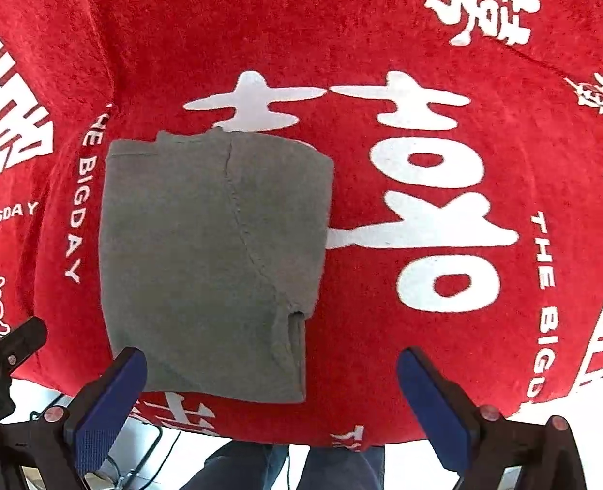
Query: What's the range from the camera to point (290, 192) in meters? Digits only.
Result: 0.278
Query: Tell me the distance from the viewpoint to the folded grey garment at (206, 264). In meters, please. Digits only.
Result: 0.261
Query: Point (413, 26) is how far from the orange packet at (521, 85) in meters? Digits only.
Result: not in frame
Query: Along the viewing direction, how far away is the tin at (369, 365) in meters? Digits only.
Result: not in this picture
